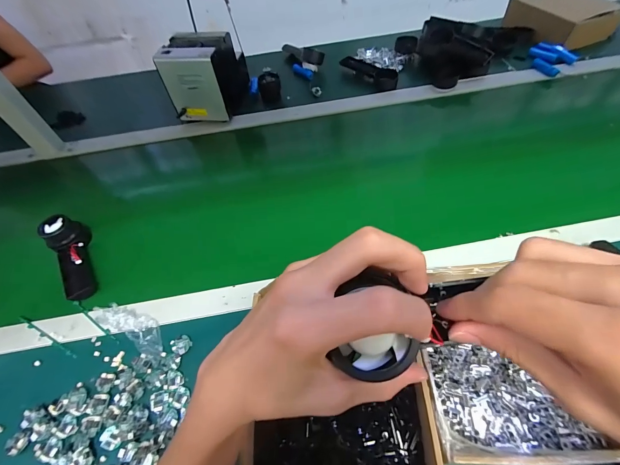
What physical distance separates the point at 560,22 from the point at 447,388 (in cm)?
98.1

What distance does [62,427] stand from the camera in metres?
0.371

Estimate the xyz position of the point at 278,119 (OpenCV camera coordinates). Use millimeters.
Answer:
(-78, -280, 753)

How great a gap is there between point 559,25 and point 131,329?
1.188 m

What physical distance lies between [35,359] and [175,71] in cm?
56.4

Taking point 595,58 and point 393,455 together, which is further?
point 595,58

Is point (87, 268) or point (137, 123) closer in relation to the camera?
point (87, 268)

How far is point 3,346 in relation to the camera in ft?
1.468

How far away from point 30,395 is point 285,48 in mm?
961

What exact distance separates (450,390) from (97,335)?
48.5 centimetres

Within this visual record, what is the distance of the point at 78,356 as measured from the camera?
1.404 feet

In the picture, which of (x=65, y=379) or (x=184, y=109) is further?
(x=184, y=109)

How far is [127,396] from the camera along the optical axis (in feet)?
1.254

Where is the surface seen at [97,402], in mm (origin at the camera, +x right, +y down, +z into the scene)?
(-269, 215, 383)

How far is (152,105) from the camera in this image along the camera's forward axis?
129.1 cm

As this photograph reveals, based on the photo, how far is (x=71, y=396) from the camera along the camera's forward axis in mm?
381

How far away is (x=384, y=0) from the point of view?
2.199 m

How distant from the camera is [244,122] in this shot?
0.741m

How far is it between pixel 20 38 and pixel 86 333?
1.066 meters

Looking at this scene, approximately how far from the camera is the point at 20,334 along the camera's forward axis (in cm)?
44.6

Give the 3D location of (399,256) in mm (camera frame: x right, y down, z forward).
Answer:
(41, 11, 138)

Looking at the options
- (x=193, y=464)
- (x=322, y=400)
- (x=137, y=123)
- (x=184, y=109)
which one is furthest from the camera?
(x=137, y=123)

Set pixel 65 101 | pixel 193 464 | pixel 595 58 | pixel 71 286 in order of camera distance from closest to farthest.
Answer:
1. pixel 193 464
2. pixel 71 286
3. pixel 595 58
4. pixel 65 101
